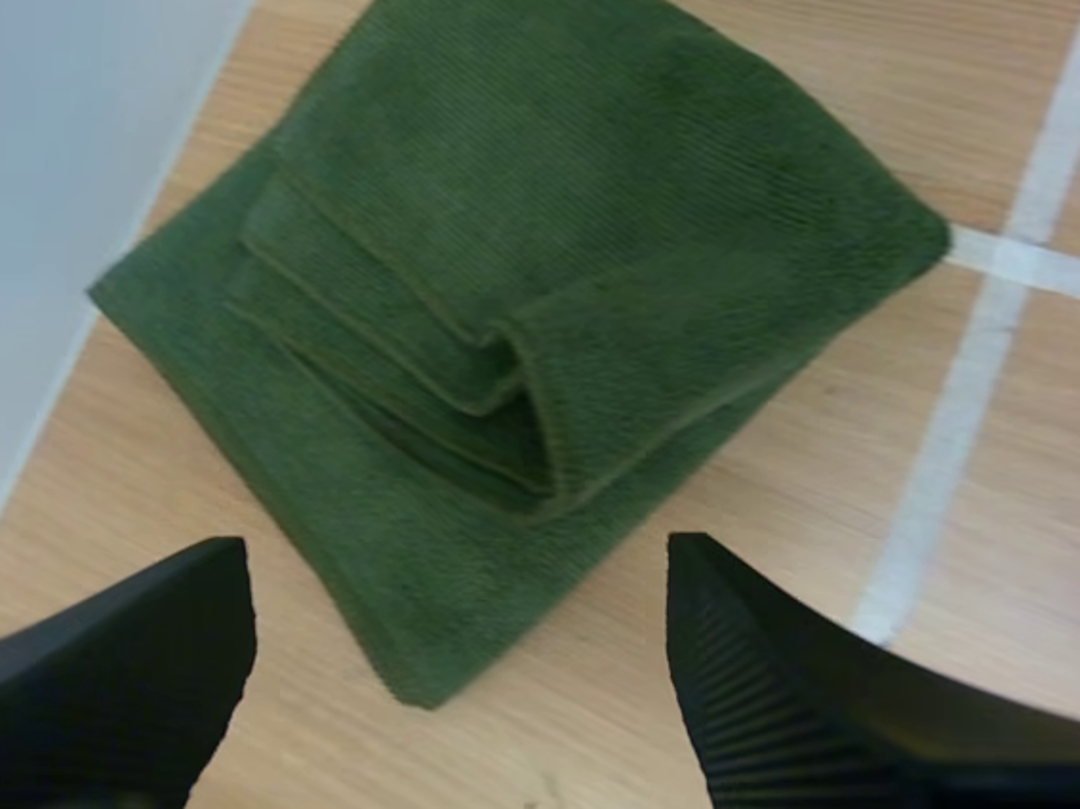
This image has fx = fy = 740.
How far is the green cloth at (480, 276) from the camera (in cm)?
23.7
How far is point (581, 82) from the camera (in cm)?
23.6
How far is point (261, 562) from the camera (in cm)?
25.4
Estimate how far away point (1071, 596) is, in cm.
19.4
